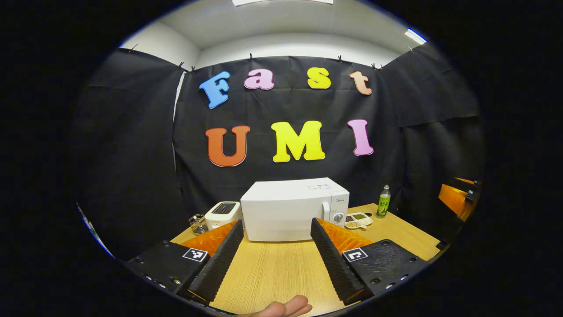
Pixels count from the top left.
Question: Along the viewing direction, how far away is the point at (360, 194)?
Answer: 85.9 cm

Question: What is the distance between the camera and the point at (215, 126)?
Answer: 85.4 cm

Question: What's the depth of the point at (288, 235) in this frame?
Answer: 47.1 cm

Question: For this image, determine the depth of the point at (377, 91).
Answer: 81.7 cm

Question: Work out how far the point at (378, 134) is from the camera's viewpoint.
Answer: 84.6 cm

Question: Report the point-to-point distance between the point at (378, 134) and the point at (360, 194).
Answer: 52.2 cm

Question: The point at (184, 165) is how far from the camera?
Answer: 81.8 cm

